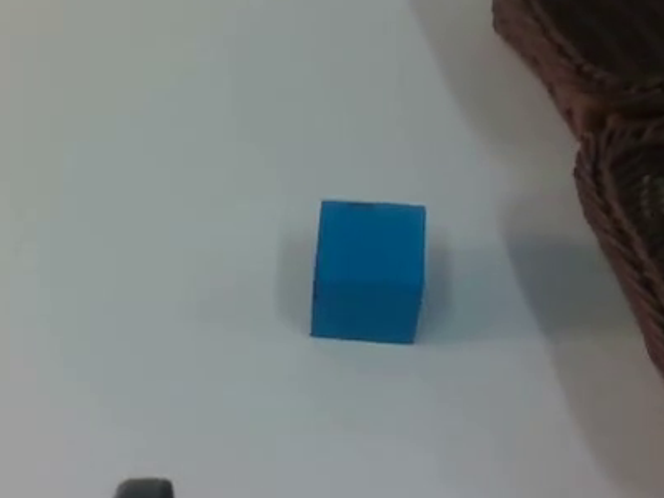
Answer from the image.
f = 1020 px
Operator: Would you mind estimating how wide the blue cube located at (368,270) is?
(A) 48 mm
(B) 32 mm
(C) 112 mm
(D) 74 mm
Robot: (A) 48 mm
